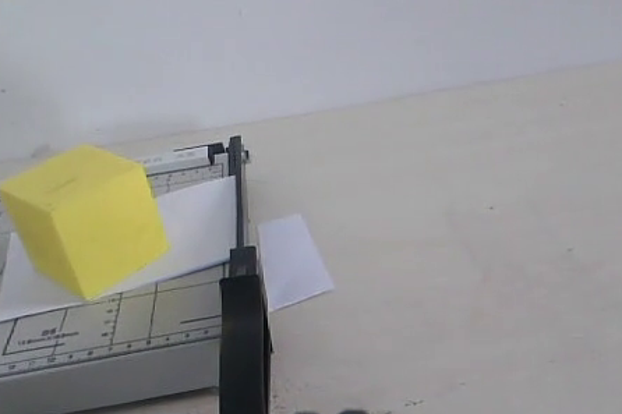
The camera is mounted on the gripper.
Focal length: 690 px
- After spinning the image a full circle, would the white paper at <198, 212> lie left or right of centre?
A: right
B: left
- B
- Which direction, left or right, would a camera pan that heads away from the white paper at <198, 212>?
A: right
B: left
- A
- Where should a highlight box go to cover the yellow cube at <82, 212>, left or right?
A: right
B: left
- B
